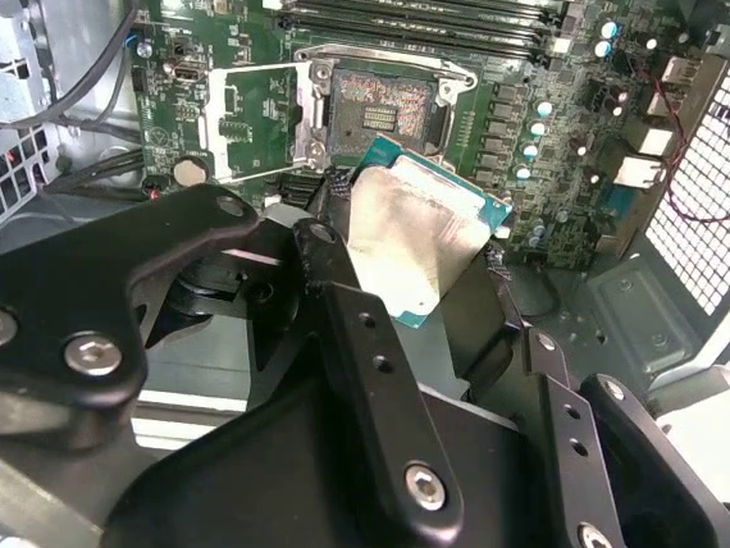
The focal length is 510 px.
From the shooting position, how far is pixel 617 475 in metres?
0.10

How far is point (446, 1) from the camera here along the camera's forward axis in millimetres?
259

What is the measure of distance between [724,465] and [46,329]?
0.30m

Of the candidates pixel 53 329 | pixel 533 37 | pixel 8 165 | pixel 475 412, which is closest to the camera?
pixel 53 329

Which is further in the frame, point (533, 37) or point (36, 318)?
point (533, 37)

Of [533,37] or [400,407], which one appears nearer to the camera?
[400,407]

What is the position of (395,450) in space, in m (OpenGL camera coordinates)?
(0.004, -0.022, -0.065)

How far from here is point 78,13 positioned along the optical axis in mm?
283

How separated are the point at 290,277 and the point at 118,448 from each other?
0.169 ft

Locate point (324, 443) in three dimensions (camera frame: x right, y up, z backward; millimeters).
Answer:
(-6, -23, -70)

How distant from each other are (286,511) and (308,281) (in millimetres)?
45

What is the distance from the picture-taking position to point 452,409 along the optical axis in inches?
3.35

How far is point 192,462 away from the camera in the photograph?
0.201ft

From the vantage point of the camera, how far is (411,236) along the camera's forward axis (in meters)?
0.14

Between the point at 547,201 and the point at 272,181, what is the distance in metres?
0.18

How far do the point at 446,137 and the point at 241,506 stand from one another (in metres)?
0.27

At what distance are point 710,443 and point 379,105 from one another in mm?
240

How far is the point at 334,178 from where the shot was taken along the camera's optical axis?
5.43 inches

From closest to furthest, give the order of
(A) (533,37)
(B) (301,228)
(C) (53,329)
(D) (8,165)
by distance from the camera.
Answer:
(C) (53,329)
(B) (301,228)
(A) (533,37)
(D) (8,165)

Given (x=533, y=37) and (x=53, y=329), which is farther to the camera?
(x=533, y=37)

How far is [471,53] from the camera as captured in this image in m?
0.27

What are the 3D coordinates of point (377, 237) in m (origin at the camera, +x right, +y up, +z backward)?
(0.003, 0.010, -0.142)

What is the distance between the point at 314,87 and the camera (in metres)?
0.28
